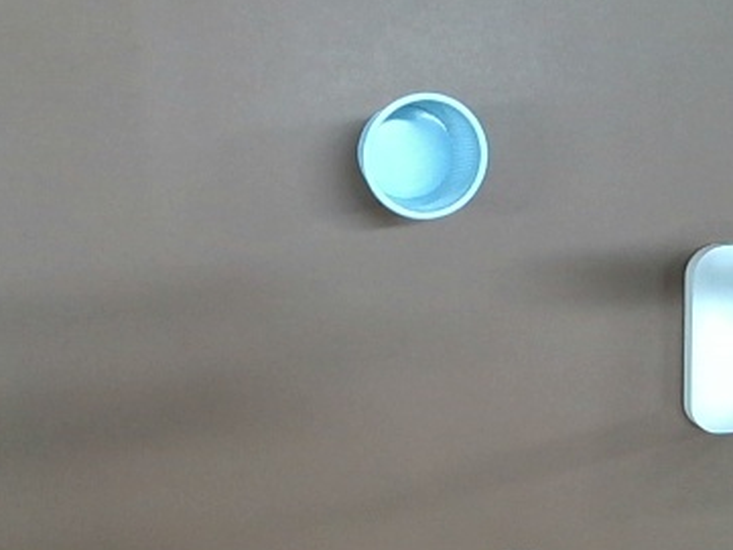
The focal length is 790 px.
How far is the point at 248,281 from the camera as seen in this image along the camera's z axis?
0.67 meters

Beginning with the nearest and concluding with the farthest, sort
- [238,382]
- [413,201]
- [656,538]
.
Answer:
1. [413,201]
2. [238,382]
3. [656,538]

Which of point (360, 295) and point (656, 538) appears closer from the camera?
point (360, 295)

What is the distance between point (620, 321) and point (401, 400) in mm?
205

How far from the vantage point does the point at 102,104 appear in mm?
634

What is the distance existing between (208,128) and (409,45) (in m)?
0.18

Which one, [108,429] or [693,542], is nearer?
[108,429]

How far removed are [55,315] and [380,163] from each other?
0.30m

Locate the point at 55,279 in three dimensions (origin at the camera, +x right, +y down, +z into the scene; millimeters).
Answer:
(-264, 3, 653)

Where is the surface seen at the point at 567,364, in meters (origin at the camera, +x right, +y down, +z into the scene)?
(0.177, 0.079, 0.707)

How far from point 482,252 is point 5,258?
406mm

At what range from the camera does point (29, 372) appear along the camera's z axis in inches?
26.11

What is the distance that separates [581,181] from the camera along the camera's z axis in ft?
2.24

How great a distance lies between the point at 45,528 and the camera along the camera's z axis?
68.7cm

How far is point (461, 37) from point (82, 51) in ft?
1.02

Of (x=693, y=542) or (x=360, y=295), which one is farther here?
(x=693, y=542)

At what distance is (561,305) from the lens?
69.8 centimetres

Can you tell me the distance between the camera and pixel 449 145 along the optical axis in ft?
2.11

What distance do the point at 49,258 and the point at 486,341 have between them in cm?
38.2

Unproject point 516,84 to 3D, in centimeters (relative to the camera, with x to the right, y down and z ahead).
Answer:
(12.4, -15.9, 66.4)

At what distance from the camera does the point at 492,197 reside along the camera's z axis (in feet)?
2.22

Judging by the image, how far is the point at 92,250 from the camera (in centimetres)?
65.2

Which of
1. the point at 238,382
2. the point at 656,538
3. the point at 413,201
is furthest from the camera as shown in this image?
the point at 656,538
